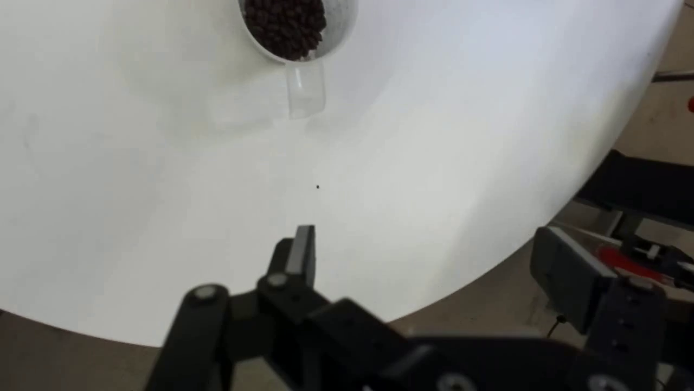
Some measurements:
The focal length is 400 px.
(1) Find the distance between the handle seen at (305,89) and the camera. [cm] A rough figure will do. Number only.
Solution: 36
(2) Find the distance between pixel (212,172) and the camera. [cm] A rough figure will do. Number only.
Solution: 36
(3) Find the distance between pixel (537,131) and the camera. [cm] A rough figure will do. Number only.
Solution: 43
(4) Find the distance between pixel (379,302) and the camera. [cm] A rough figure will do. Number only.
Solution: 42
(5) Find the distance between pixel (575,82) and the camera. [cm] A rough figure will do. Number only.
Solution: 44
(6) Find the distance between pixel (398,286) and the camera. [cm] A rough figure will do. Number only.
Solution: 42
